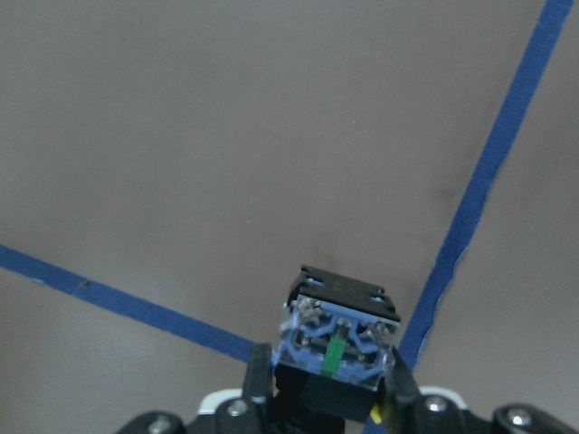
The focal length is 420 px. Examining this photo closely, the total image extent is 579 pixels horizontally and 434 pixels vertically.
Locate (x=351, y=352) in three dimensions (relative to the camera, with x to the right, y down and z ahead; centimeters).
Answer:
(1.9, 4.2, 13.2)

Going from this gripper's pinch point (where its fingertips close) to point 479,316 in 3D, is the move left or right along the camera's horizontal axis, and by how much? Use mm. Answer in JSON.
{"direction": "right", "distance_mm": 65}

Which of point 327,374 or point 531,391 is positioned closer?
point 327,374

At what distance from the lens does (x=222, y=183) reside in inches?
6.89

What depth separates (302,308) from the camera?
0.132 metres

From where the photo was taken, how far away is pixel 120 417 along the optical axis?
0.186 meters

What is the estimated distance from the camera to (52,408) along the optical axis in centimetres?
18.8

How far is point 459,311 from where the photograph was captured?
17.2 centimetres

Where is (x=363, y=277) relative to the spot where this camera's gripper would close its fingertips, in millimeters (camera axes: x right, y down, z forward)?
(18, -34, 13)

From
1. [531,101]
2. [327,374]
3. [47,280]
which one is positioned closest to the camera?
[327,374]

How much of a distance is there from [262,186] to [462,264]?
0.087m

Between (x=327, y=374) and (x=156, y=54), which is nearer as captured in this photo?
(x=327, y=374)

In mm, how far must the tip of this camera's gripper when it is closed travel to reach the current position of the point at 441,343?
52

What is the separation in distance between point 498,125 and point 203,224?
0.125 metres

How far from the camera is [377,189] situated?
0.559ft

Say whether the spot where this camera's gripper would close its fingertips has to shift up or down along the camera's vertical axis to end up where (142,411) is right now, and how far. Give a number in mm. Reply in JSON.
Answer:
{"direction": "down", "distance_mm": 28}

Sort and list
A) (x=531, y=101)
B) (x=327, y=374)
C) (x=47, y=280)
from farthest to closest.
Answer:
(x=47, y=280) → (x=531, y=101) → (x=327, y=374)

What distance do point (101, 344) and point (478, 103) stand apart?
18.7 centimetres

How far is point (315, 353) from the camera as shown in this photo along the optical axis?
0.133 metres

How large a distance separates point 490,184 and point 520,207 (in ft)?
0.049

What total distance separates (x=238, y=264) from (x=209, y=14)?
103 millimetres

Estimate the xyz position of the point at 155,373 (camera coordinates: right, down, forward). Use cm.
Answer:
(-5.9, 6.8, 18.3)

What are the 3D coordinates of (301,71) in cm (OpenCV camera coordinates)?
(0.4, -5.9, 16.9)

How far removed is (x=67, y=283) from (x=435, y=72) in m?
0.178

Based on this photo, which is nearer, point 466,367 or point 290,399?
point 290,399

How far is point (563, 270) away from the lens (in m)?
0.167

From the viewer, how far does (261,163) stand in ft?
0.568
